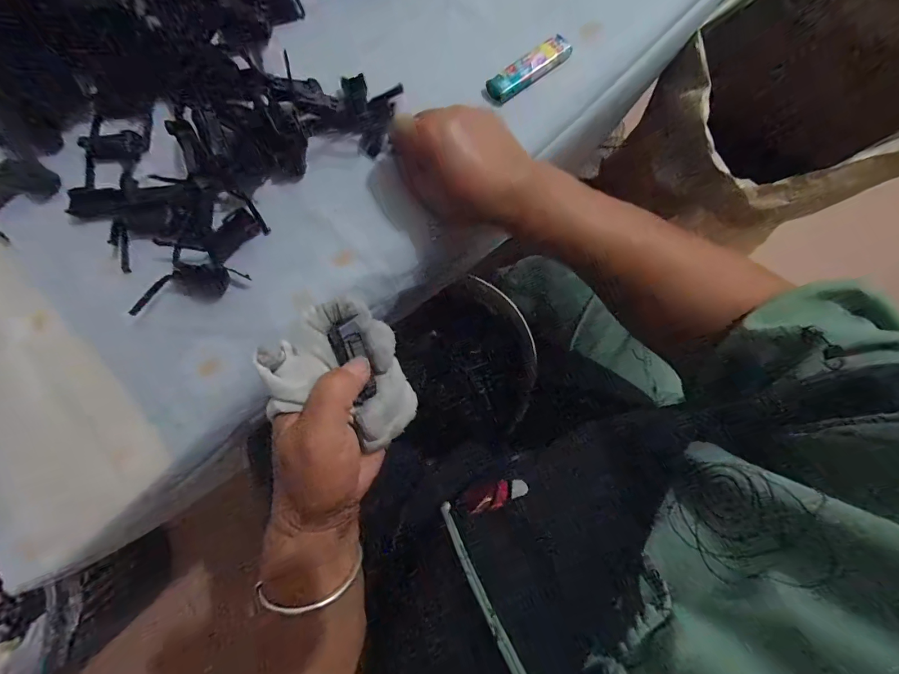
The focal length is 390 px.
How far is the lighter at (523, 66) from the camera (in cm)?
33.7
